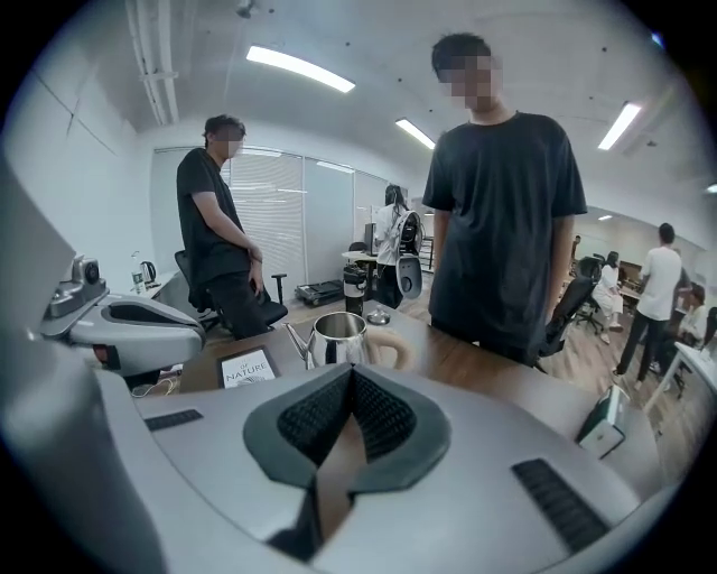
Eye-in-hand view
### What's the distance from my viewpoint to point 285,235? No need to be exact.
2.51 metres from the camera.

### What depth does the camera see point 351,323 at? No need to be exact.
About 0.34 metres from the camera.

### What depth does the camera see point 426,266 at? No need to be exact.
Approximately 4.66 metres.

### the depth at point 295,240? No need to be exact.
2.64 metres from the camera.

